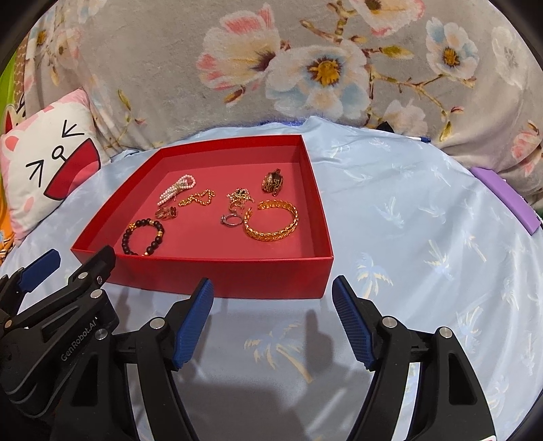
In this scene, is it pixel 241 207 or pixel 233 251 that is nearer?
pixel 233 251

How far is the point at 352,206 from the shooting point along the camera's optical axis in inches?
9.32

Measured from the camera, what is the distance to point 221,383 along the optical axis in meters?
0.10

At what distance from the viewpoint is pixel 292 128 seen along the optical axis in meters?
0.39

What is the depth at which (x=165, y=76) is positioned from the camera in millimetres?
328

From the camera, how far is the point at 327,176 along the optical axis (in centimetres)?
28.8

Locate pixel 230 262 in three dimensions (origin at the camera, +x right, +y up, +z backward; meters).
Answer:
(-0.026, -0.021, -0.124)

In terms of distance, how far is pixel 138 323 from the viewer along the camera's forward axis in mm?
135

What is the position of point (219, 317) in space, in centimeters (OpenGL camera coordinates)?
(-4.0, -6.6, -14.4)

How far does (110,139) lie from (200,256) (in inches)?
22.13

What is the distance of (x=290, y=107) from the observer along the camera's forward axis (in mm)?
402

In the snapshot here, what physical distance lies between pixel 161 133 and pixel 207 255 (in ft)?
1.40

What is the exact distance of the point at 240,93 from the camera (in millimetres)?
377

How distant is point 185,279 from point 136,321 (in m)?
0.07

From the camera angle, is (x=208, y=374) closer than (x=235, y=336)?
Yes

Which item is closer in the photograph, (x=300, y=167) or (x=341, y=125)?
(x=300, y=167)

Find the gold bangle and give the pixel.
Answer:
(271, 219)

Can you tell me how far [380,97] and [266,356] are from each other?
19.54 inches

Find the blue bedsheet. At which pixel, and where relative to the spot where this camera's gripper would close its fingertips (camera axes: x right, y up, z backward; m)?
[424, 237], offset (0.169, 0.026, -0.062)
